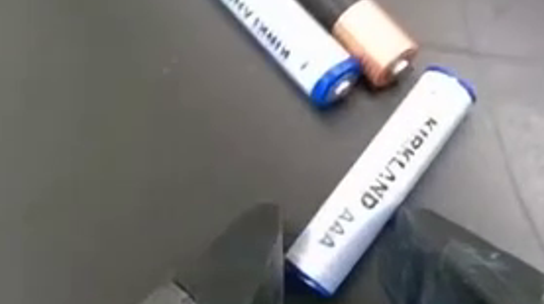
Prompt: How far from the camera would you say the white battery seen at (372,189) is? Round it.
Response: Approx. 0.10 meters

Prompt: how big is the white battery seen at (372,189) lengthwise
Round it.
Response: Approx. 0.04 meters

